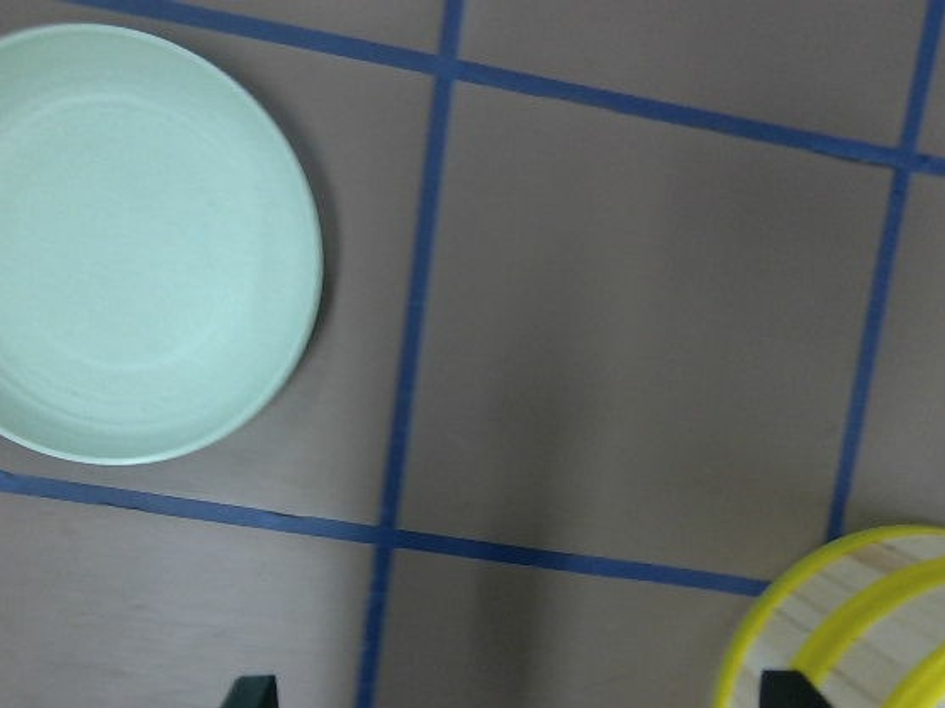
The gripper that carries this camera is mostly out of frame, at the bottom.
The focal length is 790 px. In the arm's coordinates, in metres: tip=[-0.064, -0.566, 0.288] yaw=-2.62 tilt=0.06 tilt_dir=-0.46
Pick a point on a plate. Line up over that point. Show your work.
Plate: pixel (114, 267)
Spot straight below the gripper: (496, 480)
Gap right in the image ≈ -0.204 m
Gap up in the image ≈ 0.123 m
Image right, in the arm's axes = (cos(yaw), sin(yaw)) = (cos(-2.62), sin(-2.62)) = (-0.867, -0.498)
Image up, in the arm's axes = (-sin(yaw), cos(yaw)) = (0.498, -0.867)
Move = gap right × image right + gap up × image up = -0.204 × (-0.867, -0.498) + 0.123 × (0.498, -0.867) = (0.238, -0.005) m
Target = tip + move = (-0.064, -0.566) + (0.238, -0.005) = (0.174, -0.571) m
Length of the move = √(0.238² + (-0.005)²) = 0.238 m
Lined up before the move (within 0.02 m)? 0.238 ≥ 0.02, so no
